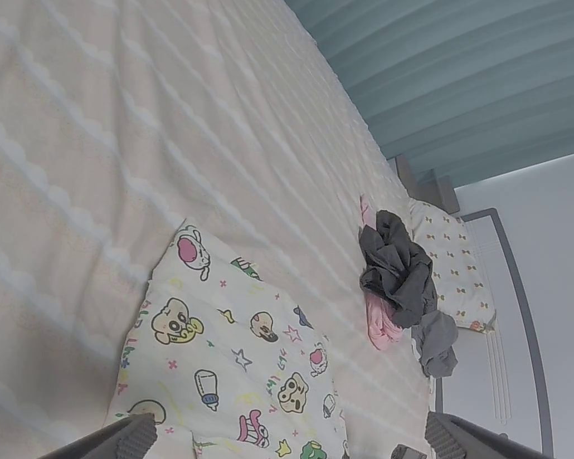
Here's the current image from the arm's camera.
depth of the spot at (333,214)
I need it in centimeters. The spot at (333,214) sits about 66.1 centimeters away.
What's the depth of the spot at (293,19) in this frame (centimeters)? The depth is 97.1 centimeters.
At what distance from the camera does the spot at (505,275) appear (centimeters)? Roughly 117.7 centimeters.
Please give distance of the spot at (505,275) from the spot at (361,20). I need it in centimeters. Around 138.6 centimeters, point to point.
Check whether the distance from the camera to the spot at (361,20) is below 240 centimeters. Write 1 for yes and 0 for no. 1
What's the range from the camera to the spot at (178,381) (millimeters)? About 191 millimeters from the camera.
